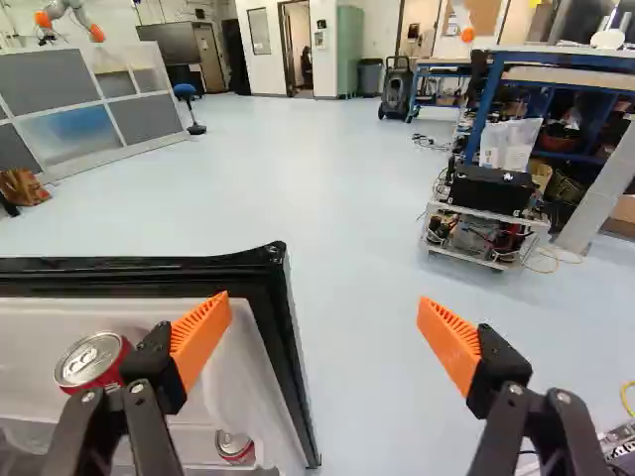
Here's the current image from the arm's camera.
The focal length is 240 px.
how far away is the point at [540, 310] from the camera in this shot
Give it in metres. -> 1.085 m.
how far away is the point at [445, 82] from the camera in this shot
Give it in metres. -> 4.012 m.
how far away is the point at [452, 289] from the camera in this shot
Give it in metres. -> 1.204 m.
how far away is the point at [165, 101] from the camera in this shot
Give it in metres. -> 3.182 m.
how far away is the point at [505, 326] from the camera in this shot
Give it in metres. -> 1.024 m.
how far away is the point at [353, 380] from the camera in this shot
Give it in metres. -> 0.864 m.
